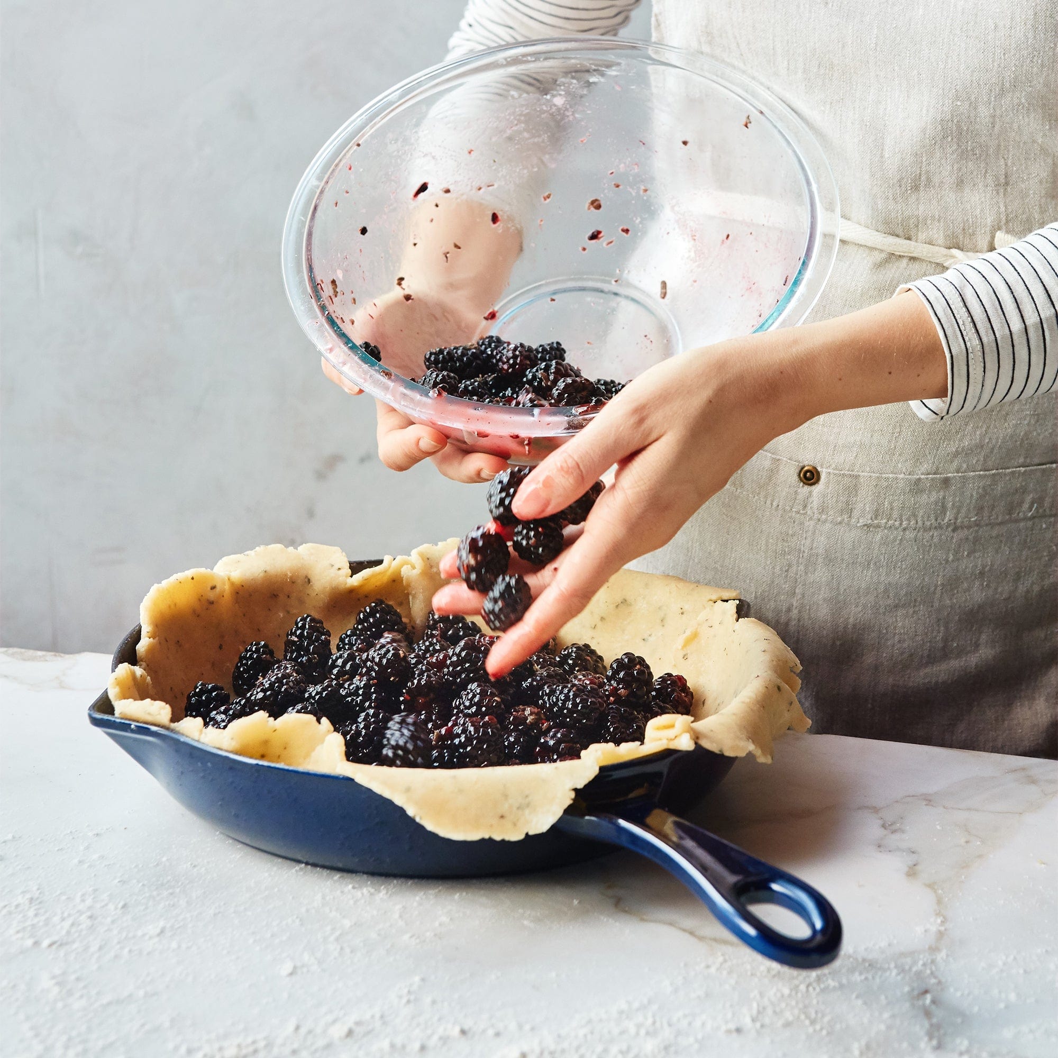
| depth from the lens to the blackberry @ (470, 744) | 61cm. |
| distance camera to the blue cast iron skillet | 58cm. |
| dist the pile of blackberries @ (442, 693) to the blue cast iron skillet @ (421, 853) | 11cm. |
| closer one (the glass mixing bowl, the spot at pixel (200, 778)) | The spot at pixel (200, 778). |
